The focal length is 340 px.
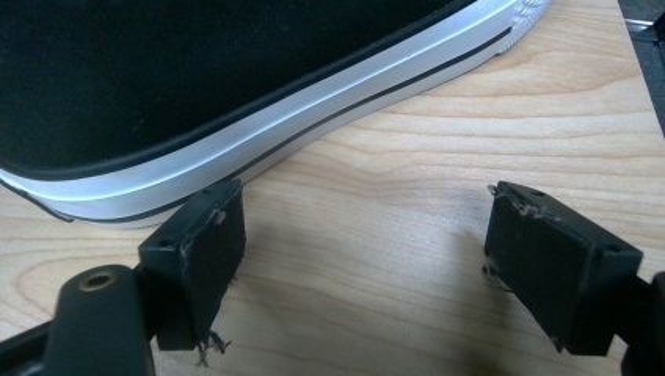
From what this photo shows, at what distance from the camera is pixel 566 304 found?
0.212 ft

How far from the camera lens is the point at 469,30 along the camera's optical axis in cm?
11.5

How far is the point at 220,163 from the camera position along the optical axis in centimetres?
9.7

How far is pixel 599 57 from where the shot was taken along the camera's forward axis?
144mm

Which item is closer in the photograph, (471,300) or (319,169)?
(471,300)

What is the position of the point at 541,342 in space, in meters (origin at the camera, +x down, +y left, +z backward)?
(0.043, -0.058, -0.093)

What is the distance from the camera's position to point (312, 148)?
4.86 inches

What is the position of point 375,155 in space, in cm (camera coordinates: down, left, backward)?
(-1.1, -1.6, -12.1)

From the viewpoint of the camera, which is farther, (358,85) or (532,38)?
(532,38)

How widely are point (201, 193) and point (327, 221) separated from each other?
0.133 feet

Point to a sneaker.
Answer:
(259,118)

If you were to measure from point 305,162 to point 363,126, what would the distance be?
1.03 inches

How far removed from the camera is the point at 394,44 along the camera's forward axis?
0.344 feet

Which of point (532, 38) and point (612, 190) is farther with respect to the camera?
point (532, 38)

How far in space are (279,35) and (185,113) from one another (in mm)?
31

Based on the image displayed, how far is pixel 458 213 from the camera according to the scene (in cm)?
11.1

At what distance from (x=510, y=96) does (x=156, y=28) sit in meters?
0.125

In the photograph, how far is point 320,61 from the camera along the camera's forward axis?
3.83 inches
